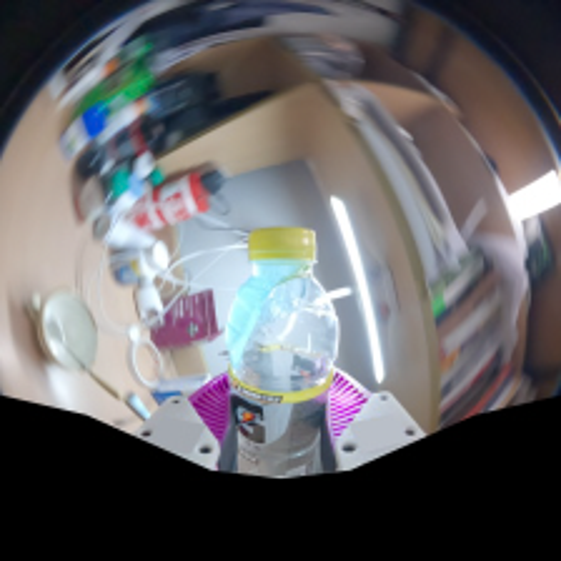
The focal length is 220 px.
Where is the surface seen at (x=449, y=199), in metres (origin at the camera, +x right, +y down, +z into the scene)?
(0.455, -0.217, 0.428)

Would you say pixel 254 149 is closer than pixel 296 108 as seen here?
No

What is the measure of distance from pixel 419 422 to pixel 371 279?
26.8cm

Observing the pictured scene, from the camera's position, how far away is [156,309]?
0.390 meters

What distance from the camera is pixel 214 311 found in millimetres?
412

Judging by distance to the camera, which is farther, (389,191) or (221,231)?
(221,231)

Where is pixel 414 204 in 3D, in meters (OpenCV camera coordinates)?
(0.132, -0.075, 0.179)

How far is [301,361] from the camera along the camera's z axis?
0.084m

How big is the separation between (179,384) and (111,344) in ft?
0.480

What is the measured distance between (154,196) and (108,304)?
0.254m

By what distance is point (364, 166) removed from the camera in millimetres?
252

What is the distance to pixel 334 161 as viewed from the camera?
1.143ft

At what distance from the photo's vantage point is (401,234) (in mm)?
227

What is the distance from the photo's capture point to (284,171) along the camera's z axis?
0.629m

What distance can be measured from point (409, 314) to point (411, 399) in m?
0.166

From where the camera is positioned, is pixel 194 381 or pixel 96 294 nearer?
pixel 96 294

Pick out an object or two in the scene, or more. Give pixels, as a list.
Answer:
- yellow cap (281, 244)
- clear plastic bottle (281, 339)
- white cup (66, 326)

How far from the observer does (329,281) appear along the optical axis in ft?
1.998
